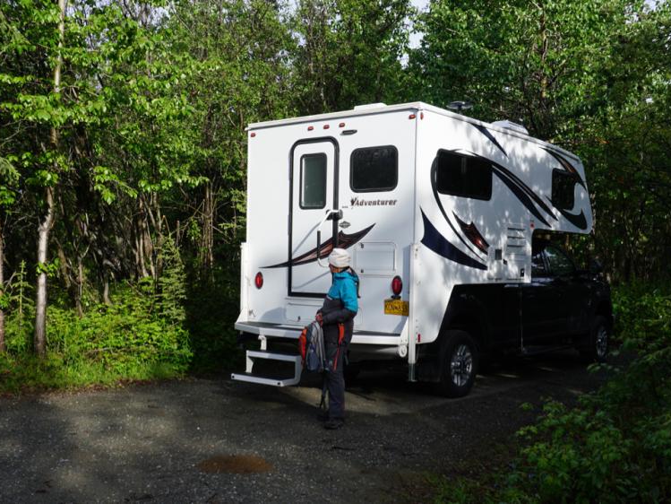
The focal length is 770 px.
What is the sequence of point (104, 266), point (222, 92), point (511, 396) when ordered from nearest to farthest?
point (511, 396) → point (104, 266) → point (222, 92)

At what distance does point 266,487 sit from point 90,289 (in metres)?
7.19

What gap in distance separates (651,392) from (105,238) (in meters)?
9.49

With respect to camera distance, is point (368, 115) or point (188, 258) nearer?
point (368, 115)

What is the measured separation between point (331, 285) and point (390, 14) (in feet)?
44.7

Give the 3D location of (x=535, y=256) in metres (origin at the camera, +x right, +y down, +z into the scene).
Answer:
(2.75, 0.07, 10.54)

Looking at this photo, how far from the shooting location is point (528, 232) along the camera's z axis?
1006cm

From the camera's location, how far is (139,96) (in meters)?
9.47

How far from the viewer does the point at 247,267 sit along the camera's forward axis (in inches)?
365

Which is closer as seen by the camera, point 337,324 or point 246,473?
point 246,473

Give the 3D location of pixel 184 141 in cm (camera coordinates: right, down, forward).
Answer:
(-219, -160, 1121)

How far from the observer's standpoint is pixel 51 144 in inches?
400

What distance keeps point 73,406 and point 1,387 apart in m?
1.15

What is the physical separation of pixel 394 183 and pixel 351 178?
1.86ft

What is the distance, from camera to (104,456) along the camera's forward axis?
20.8 feet

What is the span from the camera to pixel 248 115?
52.5ft

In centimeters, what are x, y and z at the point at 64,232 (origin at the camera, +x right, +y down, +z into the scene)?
(-416, -30, 1197)

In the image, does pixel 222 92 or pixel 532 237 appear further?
pixel 222 92

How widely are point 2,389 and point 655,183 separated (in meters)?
7.46

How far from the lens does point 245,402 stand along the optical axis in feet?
28.4

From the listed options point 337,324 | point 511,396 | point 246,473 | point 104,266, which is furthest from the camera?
point 104,266

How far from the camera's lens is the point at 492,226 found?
9307 mm

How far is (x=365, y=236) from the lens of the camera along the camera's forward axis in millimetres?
8424
